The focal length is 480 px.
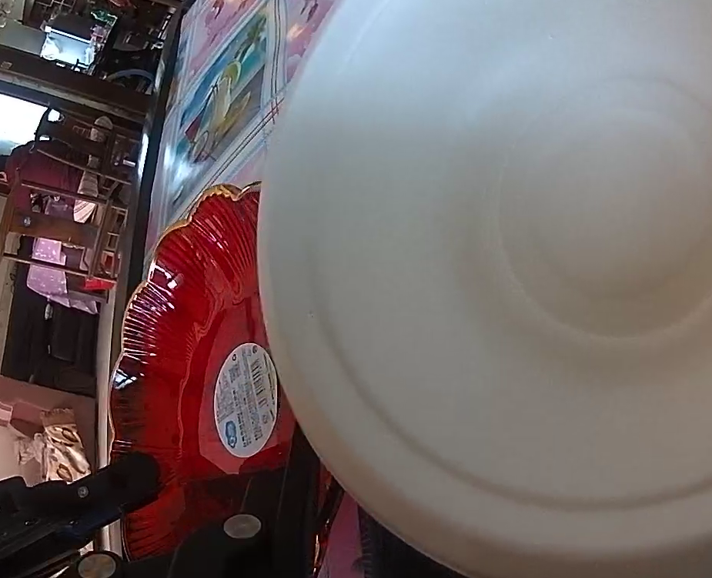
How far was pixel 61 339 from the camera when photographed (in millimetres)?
3359

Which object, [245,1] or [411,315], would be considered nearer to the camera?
[411,315]

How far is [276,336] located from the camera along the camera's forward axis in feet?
0.273

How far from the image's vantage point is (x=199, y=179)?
27.1 cm

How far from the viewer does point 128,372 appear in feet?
0.631

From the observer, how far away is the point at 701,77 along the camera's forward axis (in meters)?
0.074

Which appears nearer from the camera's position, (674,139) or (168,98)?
(674,139)

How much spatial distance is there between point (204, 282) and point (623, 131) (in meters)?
0.152

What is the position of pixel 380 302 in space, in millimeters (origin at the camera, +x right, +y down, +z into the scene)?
(4, 2, 85)

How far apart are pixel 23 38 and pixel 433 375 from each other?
647.5 centimetres

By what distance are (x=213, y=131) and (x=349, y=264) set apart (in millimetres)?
225

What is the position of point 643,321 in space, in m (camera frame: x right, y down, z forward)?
(0.055, 0.005, 0.078)

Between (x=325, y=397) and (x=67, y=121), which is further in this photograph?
(x=67, y=121)

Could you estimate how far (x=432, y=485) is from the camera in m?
0.058

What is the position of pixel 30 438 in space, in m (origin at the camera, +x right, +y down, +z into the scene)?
(-2.778, 1.256, 3.209)

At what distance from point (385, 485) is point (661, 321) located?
0.195ft

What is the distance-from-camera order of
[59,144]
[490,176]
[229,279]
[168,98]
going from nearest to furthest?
[490,176]
[229,279]
[168,98]
[59,144]

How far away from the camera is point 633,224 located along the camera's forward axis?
0.083 meters

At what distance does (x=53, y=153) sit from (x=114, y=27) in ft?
9.848

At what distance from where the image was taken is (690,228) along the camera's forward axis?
75 mm

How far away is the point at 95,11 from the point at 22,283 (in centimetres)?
352.4

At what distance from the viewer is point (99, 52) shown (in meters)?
4.155

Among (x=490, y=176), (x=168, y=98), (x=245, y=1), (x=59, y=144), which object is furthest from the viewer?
(x=59, y=144)
